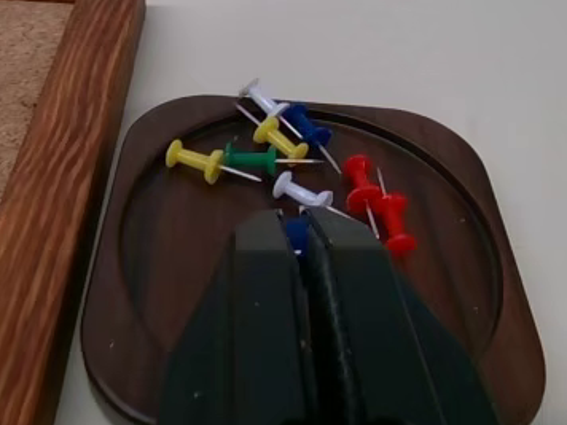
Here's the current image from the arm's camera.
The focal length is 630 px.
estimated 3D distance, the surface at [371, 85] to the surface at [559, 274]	7.7 centimetres
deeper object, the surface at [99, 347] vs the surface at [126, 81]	the surface at [126, 81]
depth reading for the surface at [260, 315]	6.9 centimetres
